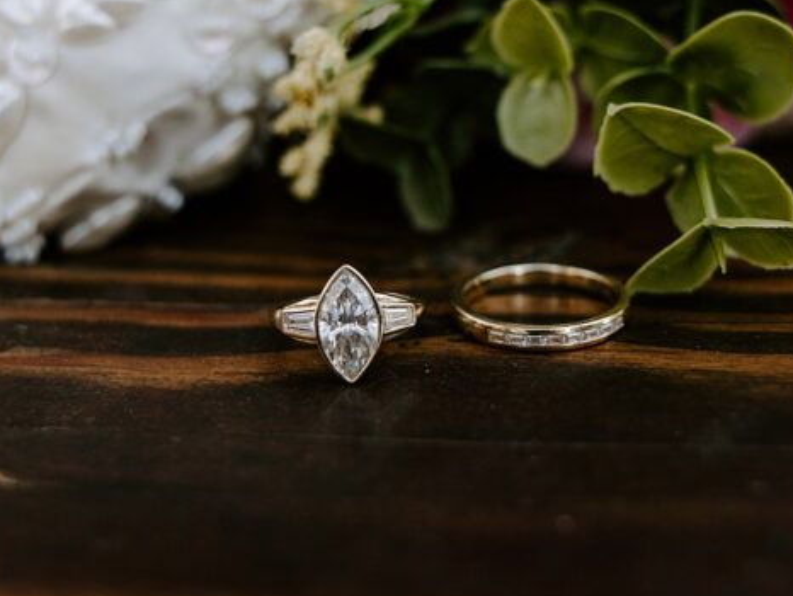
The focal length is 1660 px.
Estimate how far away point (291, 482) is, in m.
0.179
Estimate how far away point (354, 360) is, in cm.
20.0
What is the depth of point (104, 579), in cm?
16.6
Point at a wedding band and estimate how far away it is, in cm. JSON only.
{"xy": [541, 331], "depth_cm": 20.4}
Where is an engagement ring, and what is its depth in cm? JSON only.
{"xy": [349, 320], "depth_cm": 20.1}
